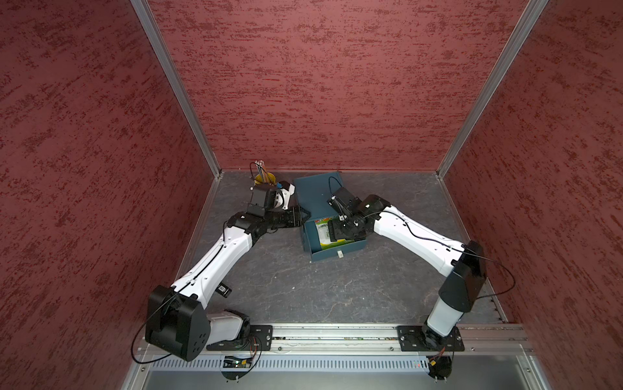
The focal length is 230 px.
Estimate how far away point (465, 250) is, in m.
0.47
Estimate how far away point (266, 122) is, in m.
1.04
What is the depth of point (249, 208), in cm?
62.9
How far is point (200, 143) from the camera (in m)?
1.09
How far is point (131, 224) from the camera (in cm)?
70.0
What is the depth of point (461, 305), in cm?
47.4
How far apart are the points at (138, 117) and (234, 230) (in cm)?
51.1
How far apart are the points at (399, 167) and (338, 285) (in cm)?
71.4
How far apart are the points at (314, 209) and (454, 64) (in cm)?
73.6
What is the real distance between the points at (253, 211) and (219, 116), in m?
0.61
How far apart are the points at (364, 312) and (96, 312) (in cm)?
76.1
